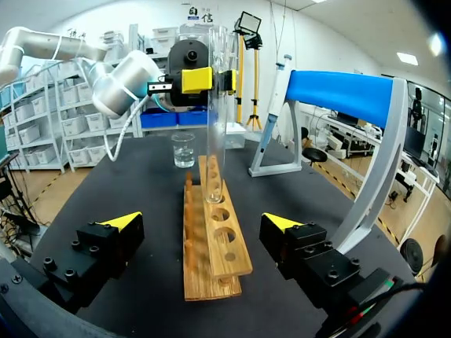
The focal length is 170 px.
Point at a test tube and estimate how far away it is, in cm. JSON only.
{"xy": [219, 36], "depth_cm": 12.5}
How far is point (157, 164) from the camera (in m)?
0.486
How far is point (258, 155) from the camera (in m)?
0.390
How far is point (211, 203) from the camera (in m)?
0.198
